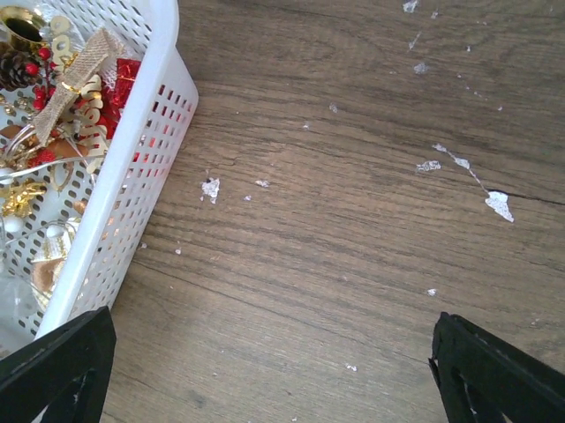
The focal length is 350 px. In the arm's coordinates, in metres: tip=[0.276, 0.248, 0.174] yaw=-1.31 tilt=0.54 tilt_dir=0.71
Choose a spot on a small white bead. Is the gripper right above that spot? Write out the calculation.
Small white bead: pixel (12, 222)
Going straight down, the gripper lands at: (343, 269)
Offset right in the image: about -0.292 m
Offset up in the image: about 0.035 m
Image right, in the arm's axes = (cos(yaw), sin(yaw)) = (cos(-1.31), sin(-1.31)) = (0.258, -0.966)
Image up, in the arm's axes = (-sin(yaw), cos(yaw)) = (0.966, 0.258)
Move = offset right * image right + offset up * image up = -0.292 * (0.258, -0.966) + 0.035 * (0.966, 0.258) = (-0.042, 0.291) m
Goal = tip + move = (0.276, 0.248) + (-0.042, 0.291) = (0.234, 0.539) m
Distance to move = sqrt((-0.042)^2 + 0.291^2) = 0.294 m
Lined up (within 0.02 m)? 0.294 >= 0.02, so no
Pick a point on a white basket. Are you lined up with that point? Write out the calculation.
White basket: pixel (104, 260)
Going straight down, the gripper lands at: (343, 269)
Offset right in the image: about -0.148 m
Offset up in the image: about 0.008 m
Image right, in the arm's axes = (cos(yaw), sin(yaw)) = (cos(-1.31), sin(-1.31)) = (0.258, -0.966)
Image up, in the arm's axes = (-sin(yaw), cos(yaw)) = (0.966, 0.258)
Move = offset right * image right + offset up * image up = -0.148 * (0.258, -0.966) + 0.008 * (0.966, 0.258) = (-0.030, 0.145) m
Goal = tip + move = (0.276, 0.248) + (-0.030, 0.145) = (0.246, 0.393) m
Distance to move = sqrt((-0.030)^2 + 0.145^2) = 0.148 m
Lined up (within 0.02 m)? 0.148 >= 0.02, so no
